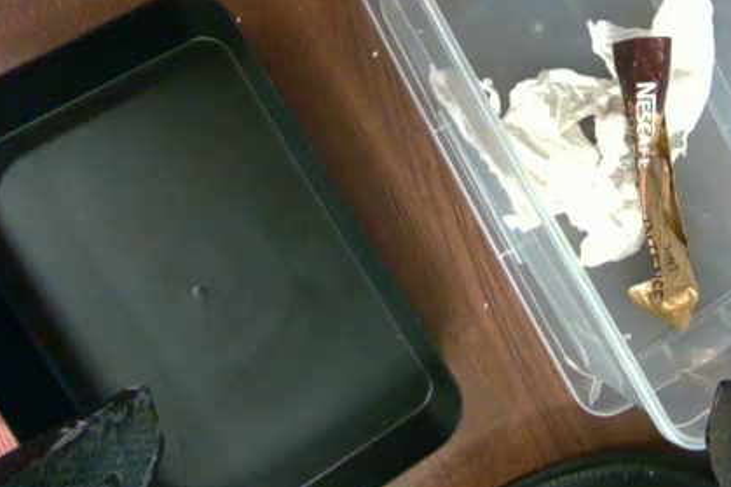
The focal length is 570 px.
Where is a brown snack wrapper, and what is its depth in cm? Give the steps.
Location: (669, 294)
Opposite edges: (648, 39), (665, 319)
Span in pixels = sqrt((665 - 648)^2 + (319 - 39)^2) = 281 px
Physical span ≈ 16.6 cm
Distance from the camera = focal length * physical span / span in pixels = 570 * 16.6 / 281 = 33.7 cm
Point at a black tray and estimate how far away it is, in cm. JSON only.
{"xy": [126, 238], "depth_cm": 30.9}
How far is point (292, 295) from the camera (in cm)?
32.3
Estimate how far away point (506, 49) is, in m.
0.352
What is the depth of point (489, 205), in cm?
34.3
